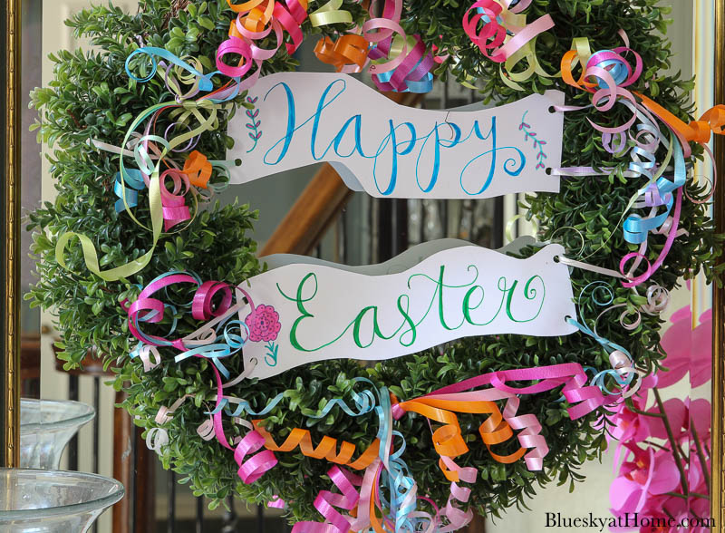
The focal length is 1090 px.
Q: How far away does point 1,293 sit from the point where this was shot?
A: 92.8 cm.
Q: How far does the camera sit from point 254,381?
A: 90.6 cm.
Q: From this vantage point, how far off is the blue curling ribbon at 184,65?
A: 85.4 cm.
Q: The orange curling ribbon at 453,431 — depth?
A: 89.5 cm.
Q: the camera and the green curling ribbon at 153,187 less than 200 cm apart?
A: Yep.
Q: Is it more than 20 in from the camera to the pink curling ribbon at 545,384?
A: Yep.
